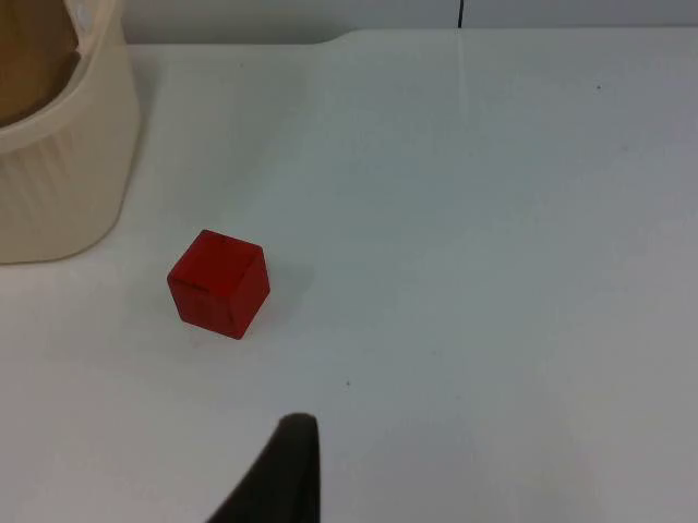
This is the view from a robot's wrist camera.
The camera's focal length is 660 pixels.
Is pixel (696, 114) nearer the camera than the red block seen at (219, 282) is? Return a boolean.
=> False
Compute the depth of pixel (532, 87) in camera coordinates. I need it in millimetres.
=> ~628 mm.
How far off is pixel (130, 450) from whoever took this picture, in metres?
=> ~0.401 m.
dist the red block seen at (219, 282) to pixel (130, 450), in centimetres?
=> ~11.4 cm.
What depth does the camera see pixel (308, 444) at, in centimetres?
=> ~10.9 cm.
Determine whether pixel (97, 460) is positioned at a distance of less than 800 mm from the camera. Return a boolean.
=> True
